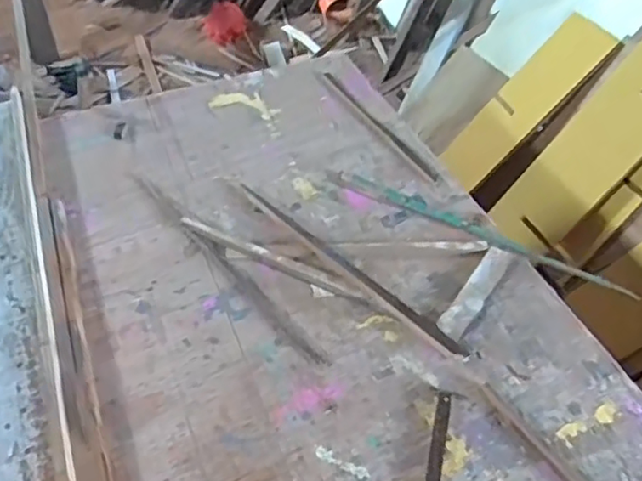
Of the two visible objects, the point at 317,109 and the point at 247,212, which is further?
the point at 317,109

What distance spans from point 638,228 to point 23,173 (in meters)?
1.357

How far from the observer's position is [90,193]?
3.375 ft

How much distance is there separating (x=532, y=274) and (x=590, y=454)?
27.3cm

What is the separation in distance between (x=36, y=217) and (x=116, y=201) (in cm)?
12.7

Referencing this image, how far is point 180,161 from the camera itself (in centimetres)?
111.7

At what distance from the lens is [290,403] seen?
75.7 cm

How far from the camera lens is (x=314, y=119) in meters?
1.229

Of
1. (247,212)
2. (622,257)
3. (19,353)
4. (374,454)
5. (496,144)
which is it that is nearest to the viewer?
(374,454)

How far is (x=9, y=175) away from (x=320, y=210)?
547mm

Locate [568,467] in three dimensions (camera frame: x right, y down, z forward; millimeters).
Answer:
(282, 259, 690)

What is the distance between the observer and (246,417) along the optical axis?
0.745 metres

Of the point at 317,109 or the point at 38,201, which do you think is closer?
the point at 38,201

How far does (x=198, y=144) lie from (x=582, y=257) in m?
1.045

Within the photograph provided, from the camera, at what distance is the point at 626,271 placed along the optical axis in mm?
1443

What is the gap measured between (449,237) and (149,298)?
47.2cm

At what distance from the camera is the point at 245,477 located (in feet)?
2.273

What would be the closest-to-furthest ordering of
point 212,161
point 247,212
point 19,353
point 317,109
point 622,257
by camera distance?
1. point 19,353
2. point 247,212
3. point 212,161
4. point 317,109
5. point 622,257

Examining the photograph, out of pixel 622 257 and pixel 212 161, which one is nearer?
pixel 212 161

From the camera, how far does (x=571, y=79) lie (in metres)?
1.708

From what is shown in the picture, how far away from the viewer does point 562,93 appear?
1.709 meters

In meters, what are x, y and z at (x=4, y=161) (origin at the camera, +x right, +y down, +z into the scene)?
(-0.569, -0.141, 1.073)

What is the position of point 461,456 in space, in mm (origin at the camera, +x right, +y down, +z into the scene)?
(165, 255, 710)
